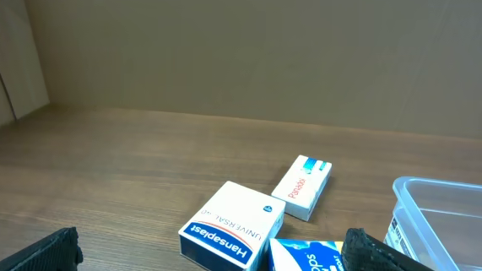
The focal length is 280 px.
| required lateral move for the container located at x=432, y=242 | right |
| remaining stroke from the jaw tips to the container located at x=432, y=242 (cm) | 6.9 |
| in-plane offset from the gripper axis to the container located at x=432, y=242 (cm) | 15.3 right and 7.1 down |
